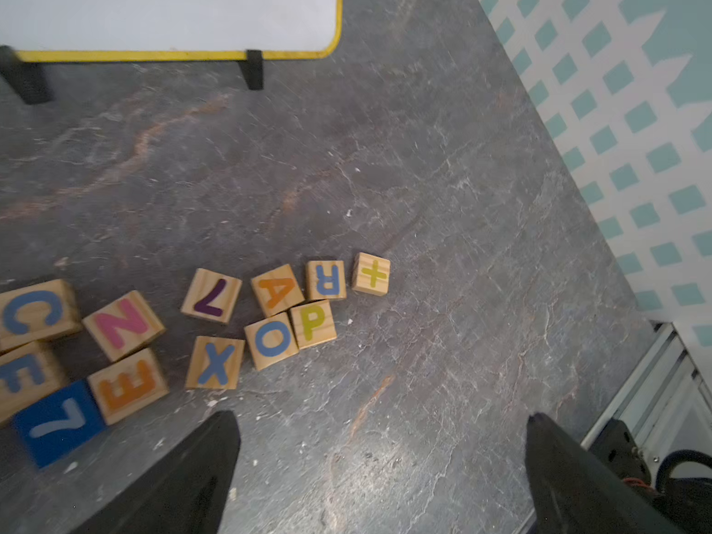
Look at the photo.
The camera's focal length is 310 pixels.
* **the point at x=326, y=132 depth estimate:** 12.1 in.
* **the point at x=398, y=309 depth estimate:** 11.2 in.
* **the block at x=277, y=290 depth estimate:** 9.3 in.
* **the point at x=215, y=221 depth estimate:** 9.8 in.
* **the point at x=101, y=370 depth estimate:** 8.0 in.
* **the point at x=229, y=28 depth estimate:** 10.1 in.
